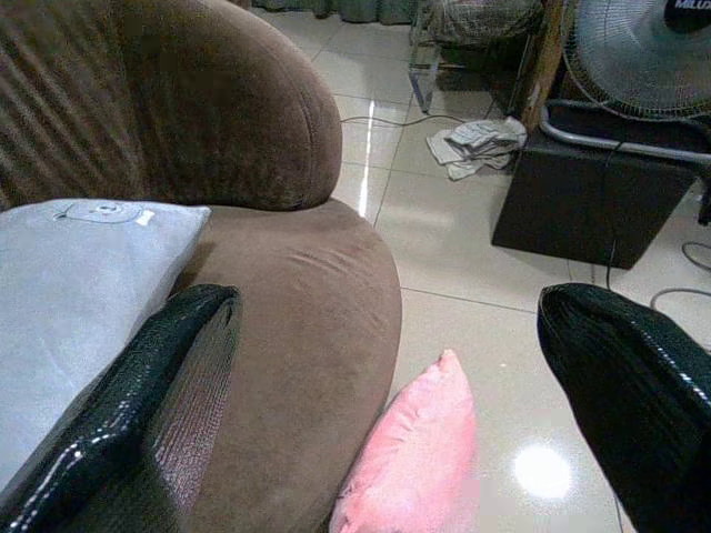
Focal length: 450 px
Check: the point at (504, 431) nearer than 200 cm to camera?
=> Yes.
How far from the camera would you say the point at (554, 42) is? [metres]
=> 1.367 m.
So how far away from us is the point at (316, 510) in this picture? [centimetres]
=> 46.0 cm.
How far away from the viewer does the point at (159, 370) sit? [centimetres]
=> 6.5 cm.
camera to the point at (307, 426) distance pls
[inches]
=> 19.1 in.
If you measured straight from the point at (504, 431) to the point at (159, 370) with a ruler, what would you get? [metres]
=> 0.922 m.
